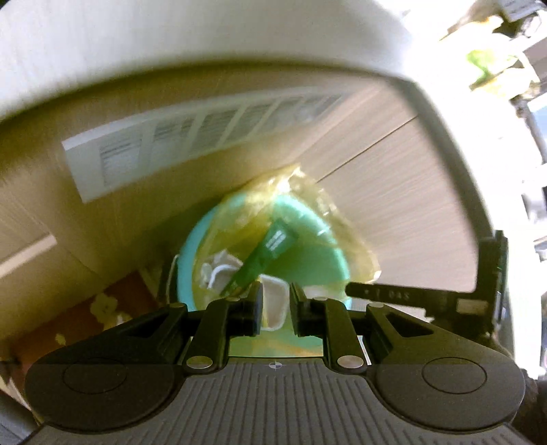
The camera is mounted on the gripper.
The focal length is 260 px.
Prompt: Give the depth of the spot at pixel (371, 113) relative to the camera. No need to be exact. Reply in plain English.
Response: Looking through the camera, the spot at pixel (371, 113) is about 0.33 m away.

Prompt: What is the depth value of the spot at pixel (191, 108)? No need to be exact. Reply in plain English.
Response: From the viewpoint of this photo, the spot at pixel (191, 108) is 0.13 m away.

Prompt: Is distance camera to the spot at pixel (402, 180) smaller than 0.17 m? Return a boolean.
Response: false

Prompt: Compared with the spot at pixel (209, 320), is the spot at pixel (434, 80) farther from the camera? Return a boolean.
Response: true

